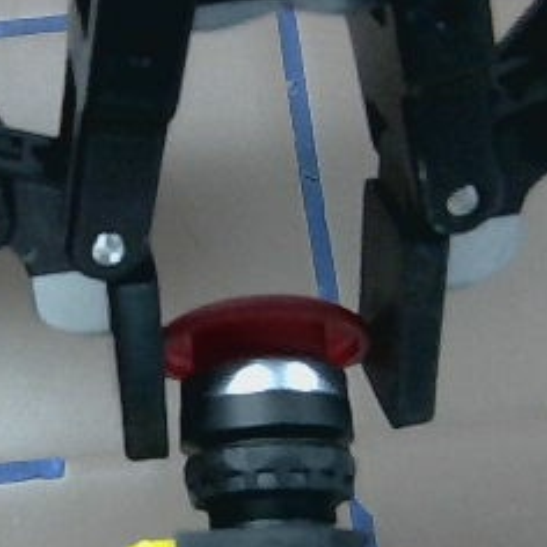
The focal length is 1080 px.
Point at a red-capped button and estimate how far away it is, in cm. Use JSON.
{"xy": [225, 332], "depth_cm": 17.1}
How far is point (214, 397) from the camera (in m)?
0.17
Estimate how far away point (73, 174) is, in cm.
14.5
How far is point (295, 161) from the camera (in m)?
0.55
